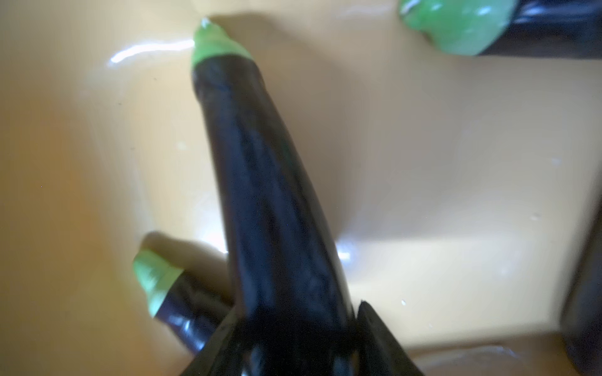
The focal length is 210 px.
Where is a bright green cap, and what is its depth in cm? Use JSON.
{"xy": [157, 274], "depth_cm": 11.5}
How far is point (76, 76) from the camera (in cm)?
9.6
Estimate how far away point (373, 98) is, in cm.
10.2
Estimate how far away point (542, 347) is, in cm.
15.1
